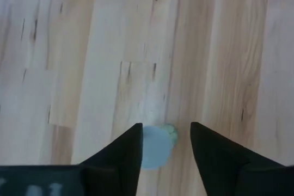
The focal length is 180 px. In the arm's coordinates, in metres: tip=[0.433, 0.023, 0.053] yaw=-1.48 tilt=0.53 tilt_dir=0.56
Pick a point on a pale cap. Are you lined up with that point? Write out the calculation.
Pale cap: pixel (156, 147)
Spot straight below the gripper: (166, 130)
Error right in the picture ≈ -0.005 m
Error up in the picture ≈ -0.010 m
Picture right, in the arm's axes = (cos(yaw), sin(yaw)) = (cos(-1.48), sin(-1.48)) = (0.091, -0.996)
Picture up, in the arm's axes = (-sin(yaw), cos(yaw)) = (0.996, 0.091)
Move = error right × picture right + error up × picture up = -0.005 × (0.091, -0.996) + (-0.010) × (0.996, 0.091) = (-0.010, 0.004) m
Target = tip + move = (0.433, 0.023) + (-0.010, 0.004) = (0.423, 0.027) m
Distance to move = √((-0.010)² + 0.004²) = 0.011 m
Lined up (within 0.02 m)? 0.011 < 0.02, so yes
